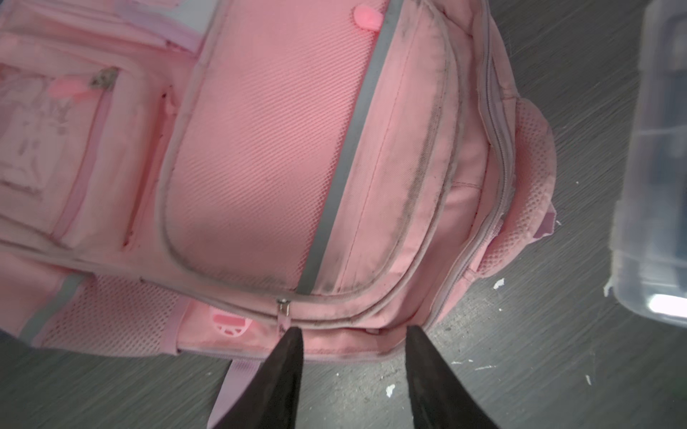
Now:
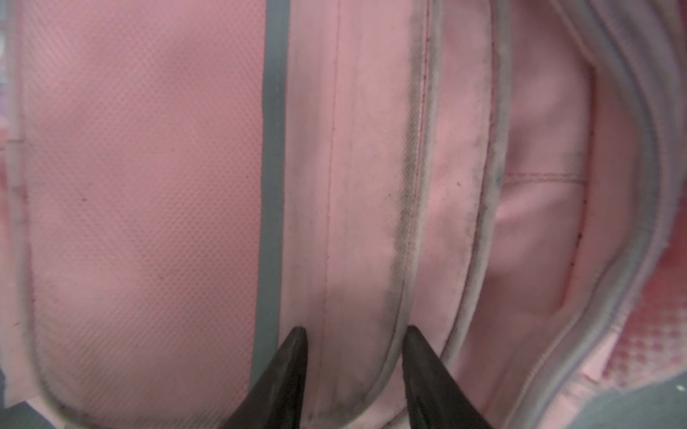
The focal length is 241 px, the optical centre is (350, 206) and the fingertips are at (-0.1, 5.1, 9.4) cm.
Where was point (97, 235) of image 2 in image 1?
[235, 140]
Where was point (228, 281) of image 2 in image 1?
[306, 195]
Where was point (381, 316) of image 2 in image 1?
[393, 231]
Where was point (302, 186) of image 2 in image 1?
[365, 152]
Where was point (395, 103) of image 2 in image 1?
[420, 128]
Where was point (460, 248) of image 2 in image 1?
[429, 208]
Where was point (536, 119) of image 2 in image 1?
[467, 159]
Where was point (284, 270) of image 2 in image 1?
[343, 196]
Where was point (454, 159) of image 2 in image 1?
[434, 165]
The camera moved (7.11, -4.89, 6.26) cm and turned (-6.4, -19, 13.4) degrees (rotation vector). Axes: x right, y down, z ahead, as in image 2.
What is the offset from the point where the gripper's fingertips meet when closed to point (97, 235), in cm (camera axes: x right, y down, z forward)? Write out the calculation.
Same point in image 1: (235, 140)
Lens distortion: small
Without the rotation = (235, 140) rotated by (6.4, 19, -13.4) degrees = (306, 136)
Disparity in x = 306 - 97 = 209 px
Pixels from centre = 306 - 350 = -44 px
Depth = (focal length * move right - pixels from centre * move ahead) / disparity = (241 * 7.11 - (-44) * 6.26) / 209 = (1713.51 - (-275.44)) / 209 = 1988.95 / 209 = 9.5 cm
Right of the camera = (x - centre x) * depth / focal length = (97 - 350) * 9.5 / 241 = -10.0 cm
Down from the camera = (y - centre y) * depth / focal length = (235 - 206) * 9.5 / 241 = 1.1 cm
From the fingertips = (right, down, depth) - fingertips = (-10.0, 1.1, 9.5) - (-0.1, 5.1, 9.4) = (-9.9, -4.0, 0.1) cm
Would the fingertips close on that exact spot? no
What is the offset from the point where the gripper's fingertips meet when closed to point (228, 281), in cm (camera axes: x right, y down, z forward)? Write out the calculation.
Same point in image 1: (306, 195)
Lens distortion: small
Without the rotation = (306, 195) rotated by (6.4, 19, -13.4) degrees = (381, 169)
Disparity in x = 381 - 228 = 153 px
Pixels from centre = 381 - 350 = 31 px
Depth = (focal length * move right - pixels from centre * move ahead) / disparity = (241 * 7.11 - 31 * 6.26) / 153 = (1713.51 - 194.06) / 153 = 1519.45 / 153 = 9.9 cm
Right of the camera: about -5.1 cm
Down from the camera: about 2.9 cm
From the fingertips = (right, down, depth) - fingertips = (-5.1, 2.9, 9.9) - (-0.1, 5.1, 9.4) = (-5.0, -2.2, 0.5) cm
Would the fingertips close on that exact spot? maybe
